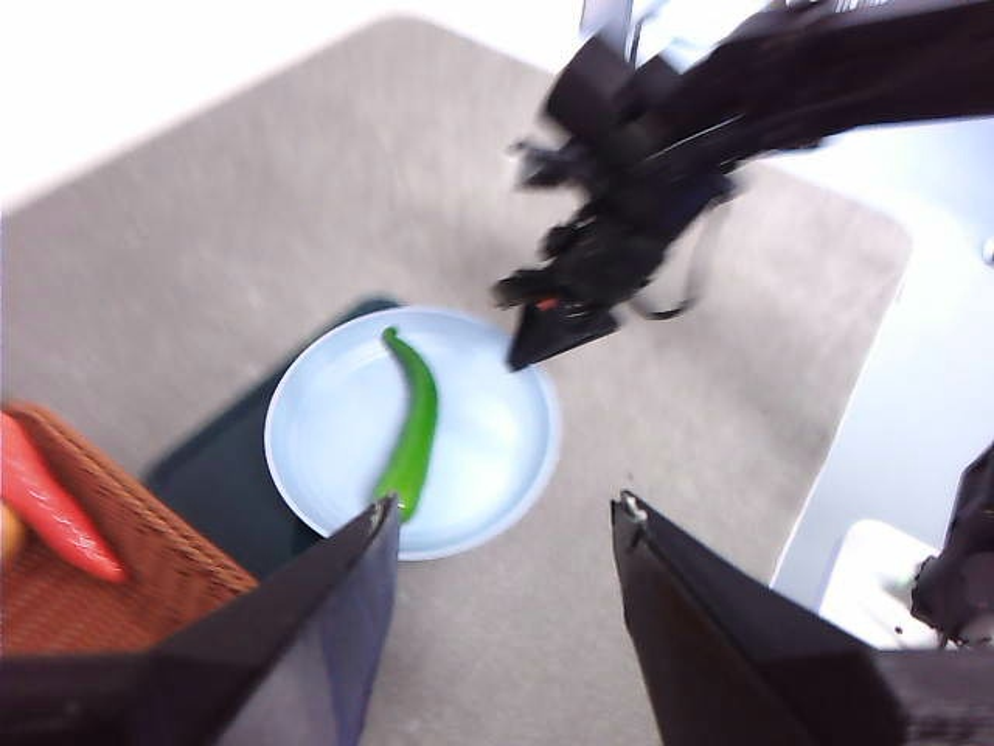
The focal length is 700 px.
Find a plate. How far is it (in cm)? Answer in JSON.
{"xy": [497, 451], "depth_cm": 57.0}
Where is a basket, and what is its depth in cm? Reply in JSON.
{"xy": [140, 544], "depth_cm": 45.5}
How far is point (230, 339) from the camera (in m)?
0.620
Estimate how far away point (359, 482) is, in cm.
53.5
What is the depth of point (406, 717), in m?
0.443
